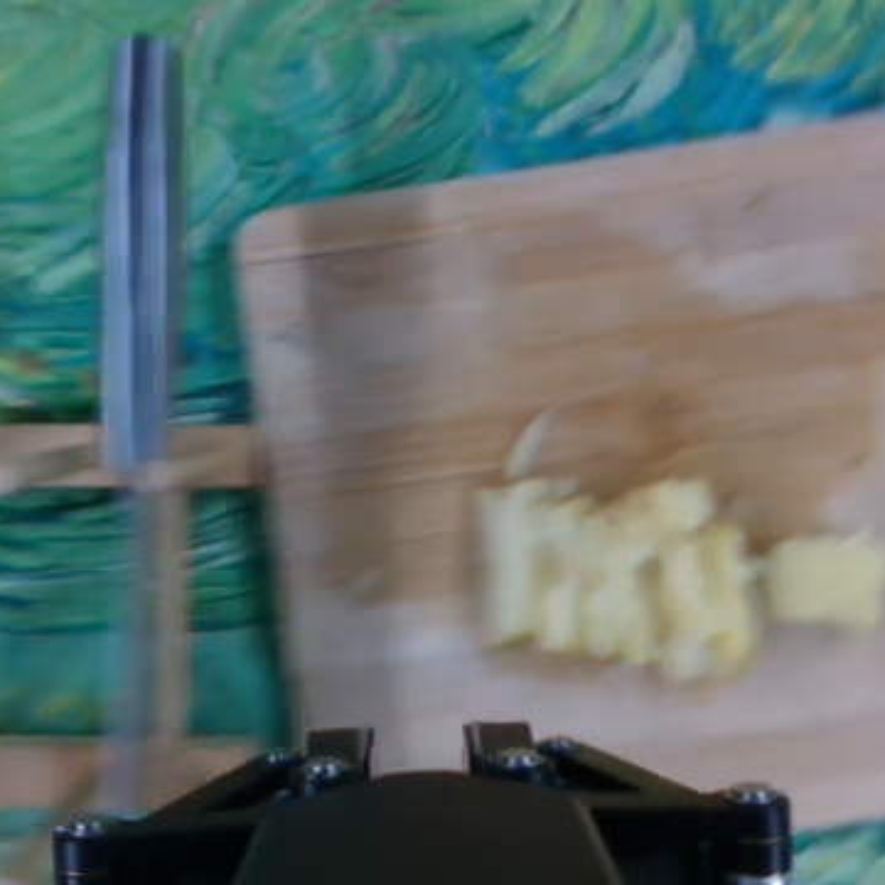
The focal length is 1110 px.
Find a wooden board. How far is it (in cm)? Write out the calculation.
Pixel: (856, 318)
Edges: (719, 144), (810, 824)
Size in the image = √((810 - 719)² + (824 - 144)²) = 686 px
Physical size ≈ 23.7 cm
Distance from the camera = focal length · physical size / size in the image = 1110 · 23.7 / 686 = 38.3 cm
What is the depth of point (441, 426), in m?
0.379
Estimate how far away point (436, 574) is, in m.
0.382
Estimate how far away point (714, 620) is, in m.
0.358
